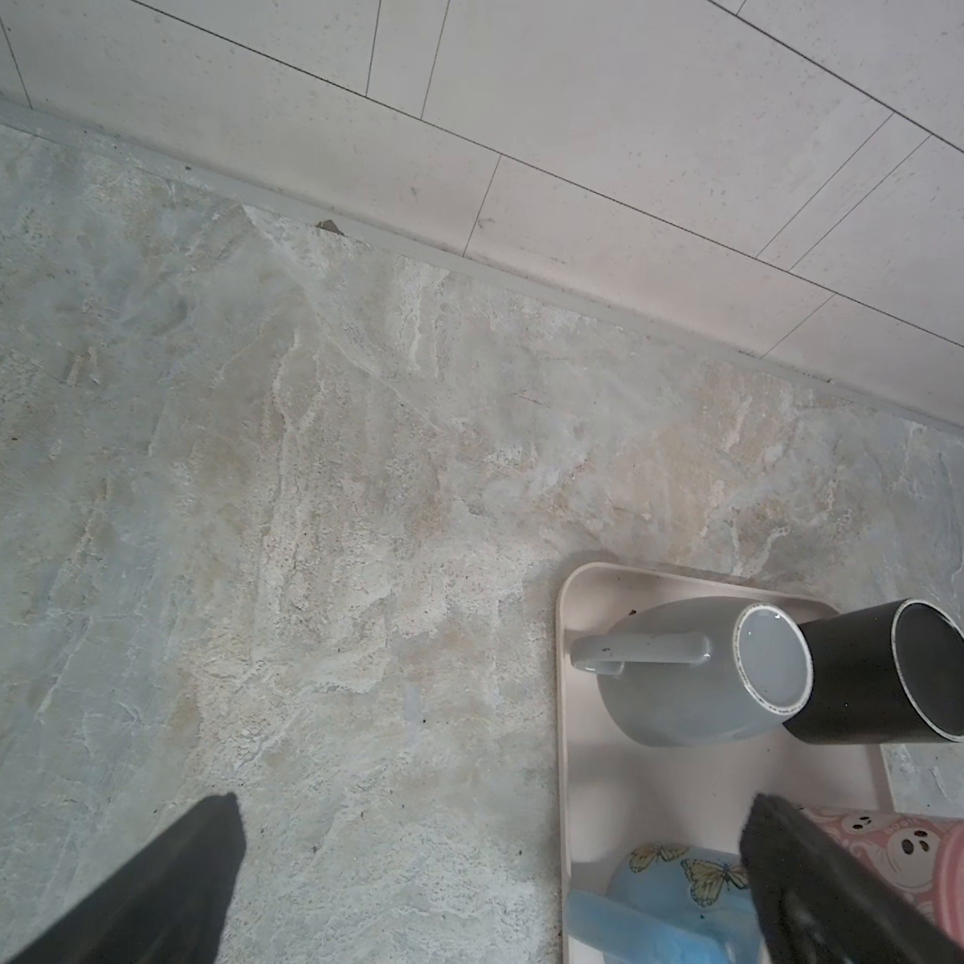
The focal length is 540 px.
Question: Does the right half of the photo contain less or more of the pink mug at (956, 868) than the left half?
(A) less
(B) more
Answer: (B) more

Question: With col = 1 - int(2 * x / width), which index would the black mug at (897, 671) get, column 1 or column 0?
(A) column 0
(B) column 1
Answer: (A) column 0

